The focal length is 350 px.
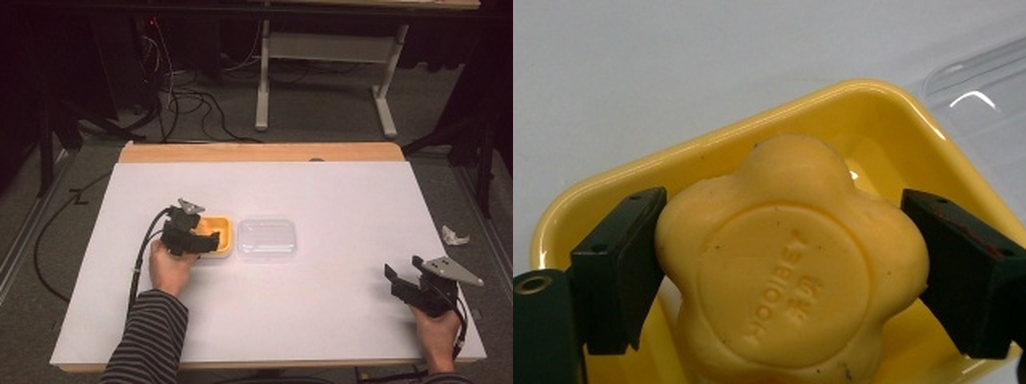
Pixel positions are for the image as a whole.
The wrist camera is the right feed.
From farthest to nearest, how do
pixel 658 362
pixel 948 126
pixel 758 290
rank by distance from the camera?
pixel 948 126
pixel 658 362
pixel 758 290

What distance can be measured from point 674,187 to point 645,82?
79 millimetres

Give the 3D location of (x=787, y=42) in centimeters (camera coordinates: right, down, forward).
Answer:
(0.9, -7.6, 17.7)

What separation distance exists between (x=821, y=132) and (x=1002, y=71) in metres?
0.110

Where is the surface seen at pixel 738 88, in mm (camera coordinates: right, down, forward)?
(-15, -49, 163)

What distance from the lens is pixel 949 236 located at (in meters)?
0.079

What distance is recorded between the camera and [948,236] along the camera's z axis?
79 mm

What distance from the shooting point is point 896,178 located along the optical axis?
12.8cm

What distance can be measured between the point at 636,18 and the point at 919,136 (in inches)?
6.13

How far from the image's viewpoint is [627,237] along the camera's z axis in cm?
7.0

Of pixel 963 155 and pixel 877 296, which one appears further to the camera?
pixel 963 155

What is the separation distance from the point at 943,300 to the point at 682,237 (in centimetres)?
6.0

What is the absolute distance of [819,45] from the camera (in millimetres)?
177

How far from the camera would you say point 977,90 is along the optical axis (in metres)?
0.167

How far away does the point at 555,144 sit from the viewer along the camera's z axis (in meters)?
0.147

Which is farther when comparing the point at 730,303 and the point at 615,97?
the point at 615,97

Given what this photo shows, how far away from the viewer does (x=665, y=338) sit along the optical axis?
0.112m
